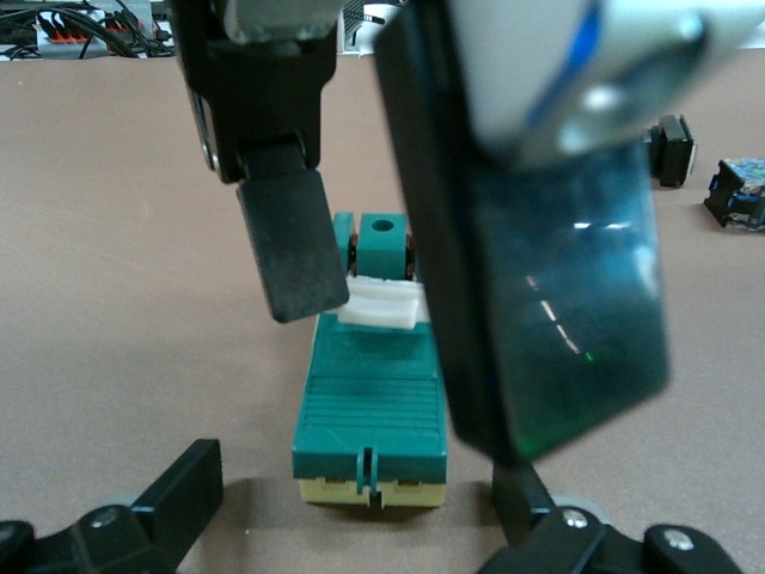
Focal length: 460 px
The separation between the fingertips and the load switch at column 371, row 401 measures 3.8 cm.
